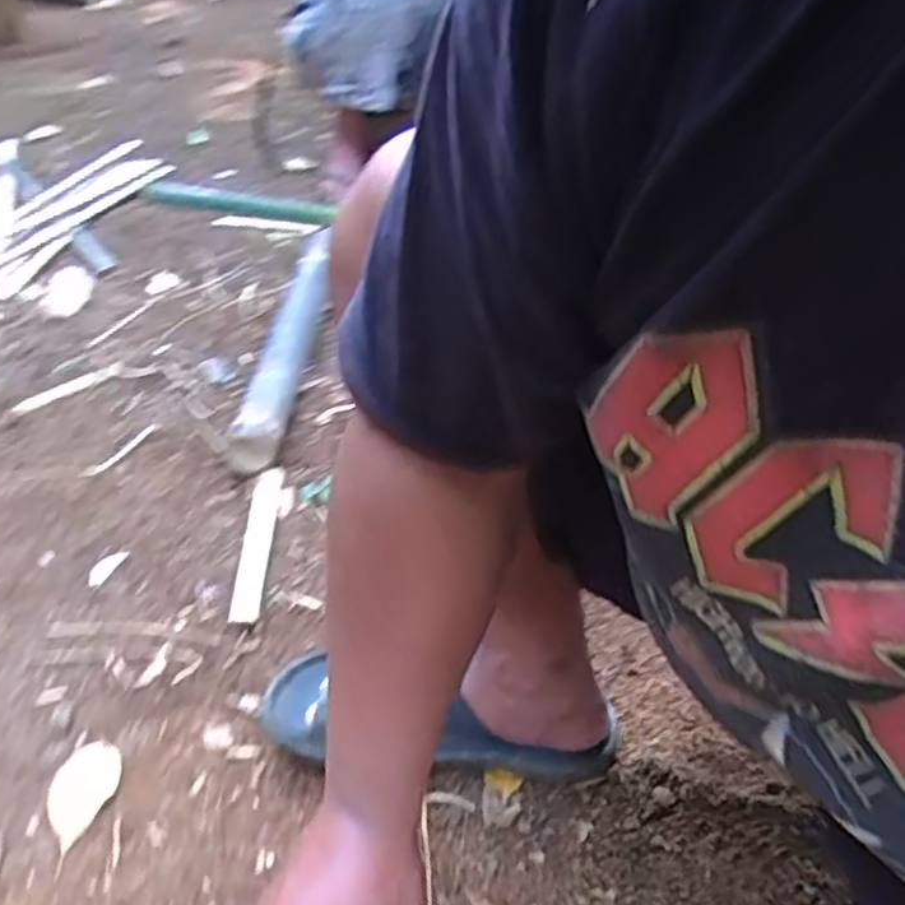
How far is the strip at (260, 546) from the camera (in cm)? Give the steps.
Edges: (272, 468), (241, 626)
True size ≈ 17.4 cm
Apparent size = √((272 - 241)² + (626 - 468)²) = 161 px
Focal length ≈ 830 px
Depth = focal length × true size / apparent size = 830 × 17.4 / 161 = 89.7 cm
